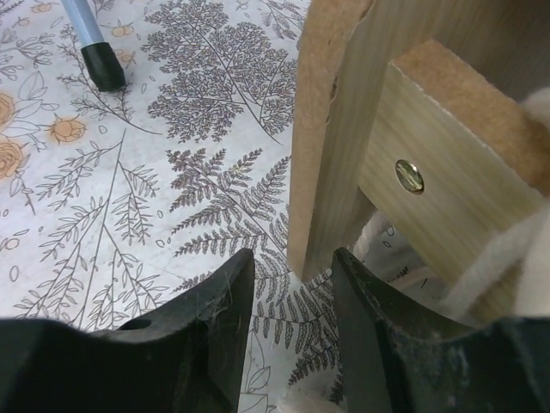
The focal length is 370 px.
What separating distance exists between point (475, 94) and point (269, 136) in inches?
6.37

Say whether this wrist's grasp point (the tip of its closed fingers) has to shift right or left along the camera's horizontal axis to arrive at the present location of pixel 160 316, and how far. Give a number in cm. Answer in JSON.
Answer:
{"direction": "left", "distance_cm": 3.2}

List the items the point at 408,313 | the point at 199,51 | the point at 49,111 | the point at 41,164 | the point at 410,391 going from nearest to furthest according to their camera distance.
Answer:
the point at 410,391
the point at 408,313
the point at 41,164
the point at 49,111
the point at 199,51

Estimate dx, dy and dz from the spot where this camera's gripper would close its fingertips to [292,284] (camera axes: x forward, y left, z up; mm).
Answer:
(27, -2, -17)

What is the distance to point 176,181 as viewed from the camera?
20.6 cm

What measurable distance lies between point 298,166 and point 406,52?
37 millimetres

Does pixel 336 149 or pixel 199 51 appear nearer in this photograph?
pixel 336 149

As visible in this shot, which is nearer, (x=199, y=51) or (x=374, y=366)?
(x=374, y=366)

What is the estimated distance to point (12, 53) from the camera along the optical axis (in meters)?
0.26

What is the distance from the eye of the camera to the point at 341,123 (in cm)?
8.0

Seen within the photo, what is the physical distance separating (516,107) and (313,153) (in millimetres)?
42

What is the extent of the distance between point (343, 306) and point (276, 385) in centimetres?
6.6

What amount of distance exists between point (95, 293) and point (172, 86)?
13.7 cm

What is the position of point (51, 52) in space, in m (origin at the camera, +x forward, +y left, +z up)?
(0.260, 0.152, 0.105)

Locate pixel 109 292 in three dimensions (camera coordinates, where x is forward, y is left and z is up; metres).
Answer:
(0.176, 0.077, -0.040)

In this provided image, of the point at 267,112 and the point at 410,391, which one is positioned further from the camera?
the point at 267,112

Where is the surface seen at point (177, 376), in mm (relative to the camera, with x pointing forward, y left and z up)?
(56, 14, -25)

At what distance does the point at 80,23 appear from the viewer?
8.62 inches

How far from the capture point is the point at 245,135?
0.22 m

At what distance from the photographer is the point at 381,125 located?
0.09 meters

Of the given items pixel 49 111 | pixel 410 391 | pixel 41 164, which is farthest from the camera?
pixel 49 111

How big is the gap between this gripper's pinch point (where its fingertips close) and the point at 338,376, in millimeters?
56

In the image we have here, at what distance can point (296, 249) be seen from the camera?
0.466 feet

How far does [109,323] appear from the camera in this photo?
6.64 inches

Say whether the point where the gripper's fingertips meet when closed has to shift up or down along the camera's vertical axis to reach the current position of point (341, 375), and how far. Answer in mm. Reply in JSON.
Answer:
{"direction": "down", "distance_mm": 52}

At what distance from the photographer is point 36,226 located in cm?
19.3

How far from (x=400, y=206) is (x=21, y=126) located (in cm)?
22.9
